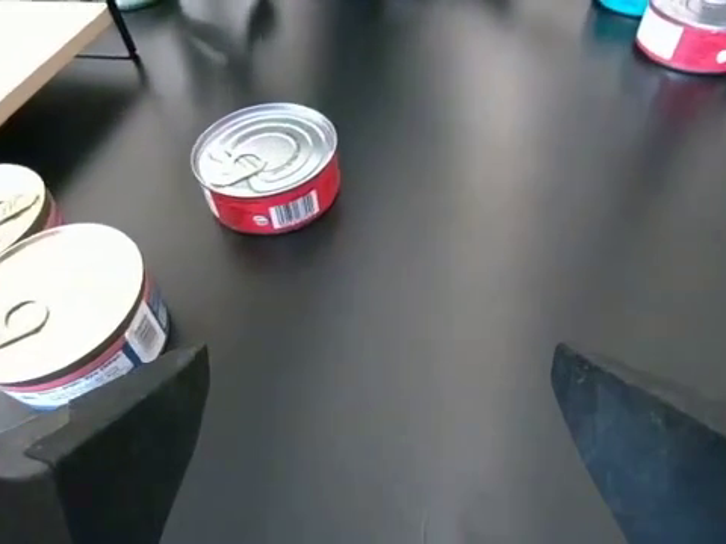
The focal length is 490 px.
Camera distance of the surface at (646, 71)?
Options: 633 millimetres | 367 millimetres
367 millimetres

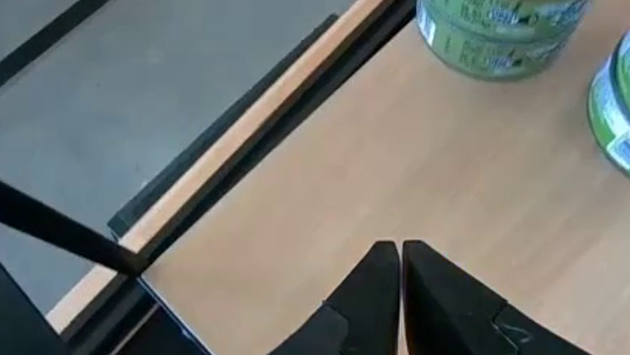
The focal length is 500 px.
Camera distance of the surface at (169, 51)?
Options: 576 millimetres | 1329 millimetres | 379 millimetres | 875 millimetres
1329 millimetres

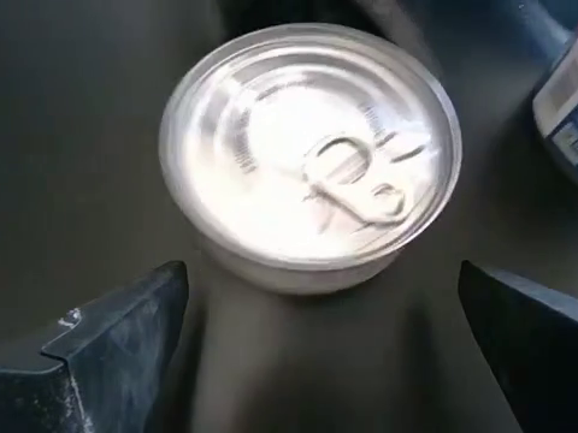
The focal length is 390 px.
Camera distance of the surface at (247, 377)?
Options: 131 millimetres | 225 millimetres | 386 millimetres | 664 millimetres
131 millimetres

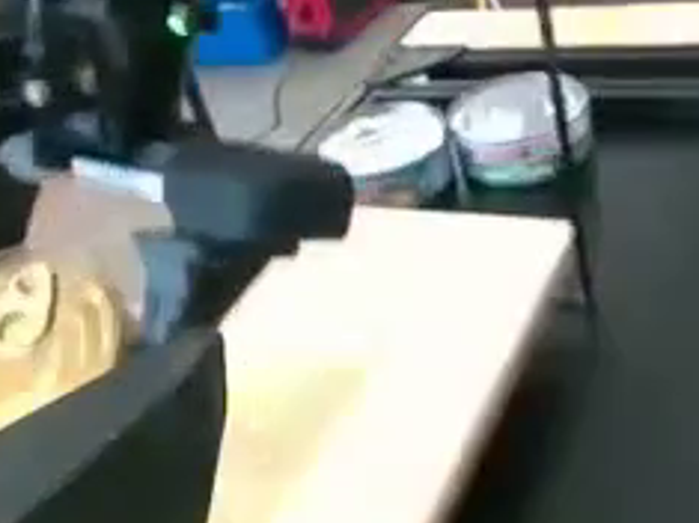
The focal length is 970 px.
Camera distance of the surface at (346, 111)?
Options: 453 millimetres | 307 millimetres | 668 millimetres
668 millimetres

